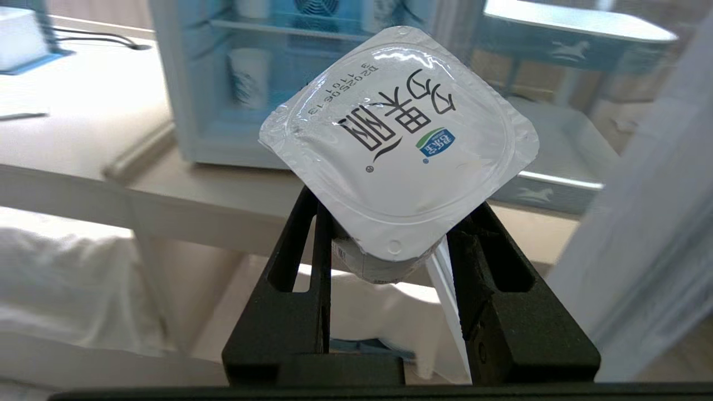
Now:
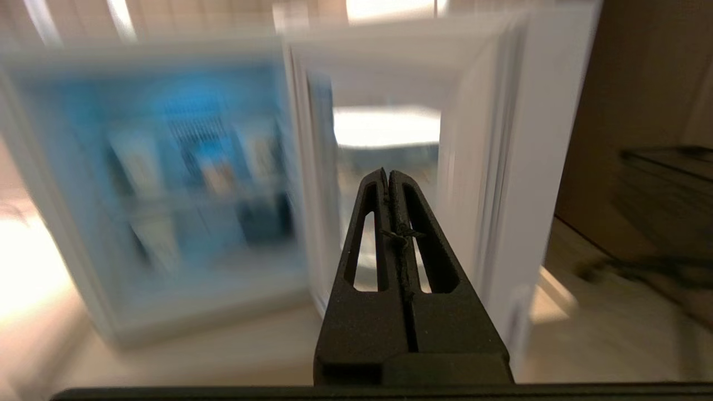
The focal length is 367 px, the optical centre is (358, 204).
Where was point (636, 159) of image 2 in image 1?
out of view
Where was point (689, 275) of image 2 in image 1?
out of view
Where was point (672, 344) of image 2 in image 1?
out of view
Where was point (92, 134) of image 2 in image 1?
out of view
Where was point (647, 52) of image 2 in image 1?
out of view
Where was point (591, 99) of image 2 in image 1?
out of view
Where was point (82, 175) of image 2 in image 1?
out of view
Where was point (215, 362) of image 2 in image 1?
[280, 205]
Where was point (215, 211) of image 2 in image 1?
[313, 62]
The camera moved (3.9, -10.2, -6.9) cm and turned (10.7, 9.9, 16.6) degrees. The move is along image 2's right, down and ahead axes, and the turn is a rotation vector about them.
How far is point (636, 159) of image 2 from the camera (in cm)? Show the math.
Match in image 1: out of view, so can't triangulate
Depth by eye ≈ 173.7 cm
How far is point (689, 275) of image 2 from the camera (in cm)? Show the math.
Match in image 1: out of view, so can't triangulate
Depth by eye ≈ 156.1 cm
